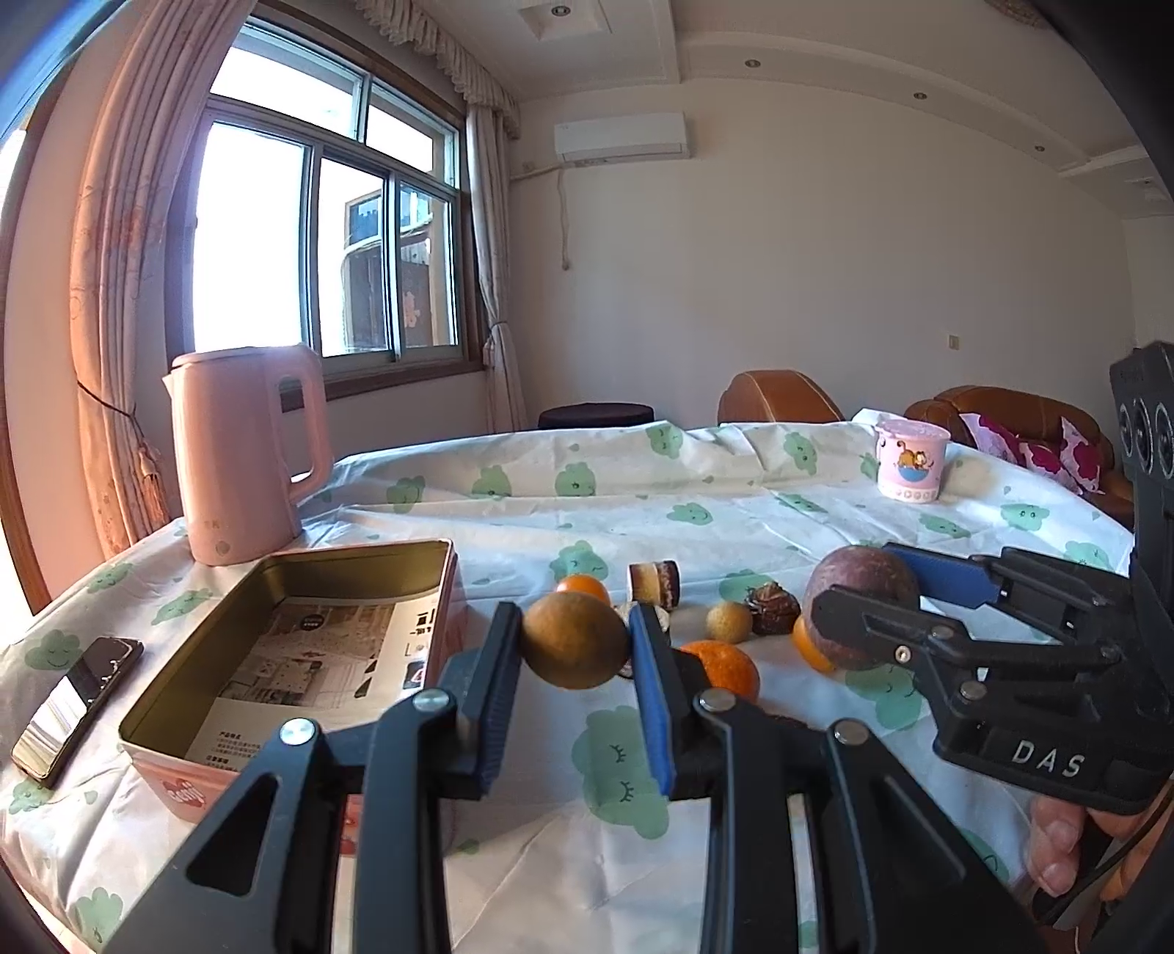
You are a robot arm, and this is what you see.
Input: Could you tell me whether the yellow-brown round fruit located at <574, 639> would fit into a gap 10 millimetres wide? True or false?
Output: false
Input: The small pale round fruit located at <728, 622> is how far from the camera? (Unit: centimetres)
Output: 23.1 centimetres
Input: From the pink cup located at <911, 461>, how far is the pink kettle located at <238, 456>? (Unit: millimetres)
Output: 715 millimetres
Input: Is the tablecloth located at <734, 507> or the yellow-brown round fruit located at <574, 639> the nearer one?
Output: the yellow-brown round fruit
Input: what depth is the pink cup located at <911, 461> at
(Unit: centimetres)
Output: 40.4 centimetres
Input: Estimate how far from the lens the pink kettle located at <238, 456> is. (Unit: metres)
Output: 0.347 metres
